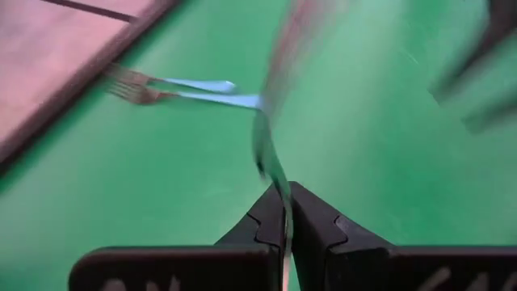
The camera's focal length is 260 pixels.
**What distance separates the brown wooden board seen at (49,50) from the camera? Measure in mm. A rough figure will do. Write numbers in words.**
One thousand eight hundred seventy-one millimetres.

